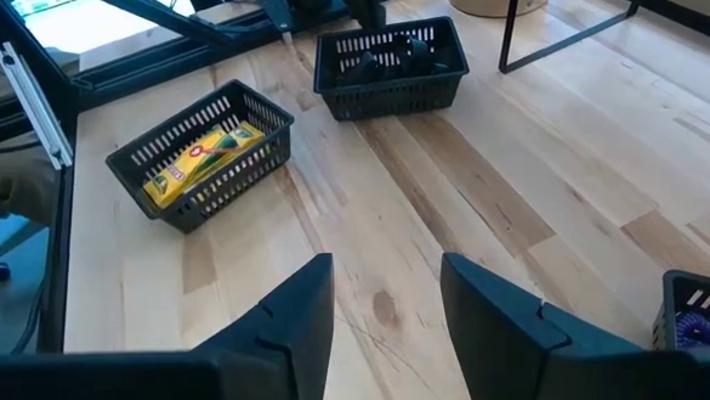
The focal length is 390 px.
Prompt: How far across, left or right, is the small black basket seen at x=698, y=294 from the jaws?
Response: 19.2 cm to the right to line up with the small black basket seen at x=698, y=294.

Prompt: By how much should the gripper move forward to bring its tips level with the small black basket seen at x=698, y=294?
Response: Still 10.2 cm.

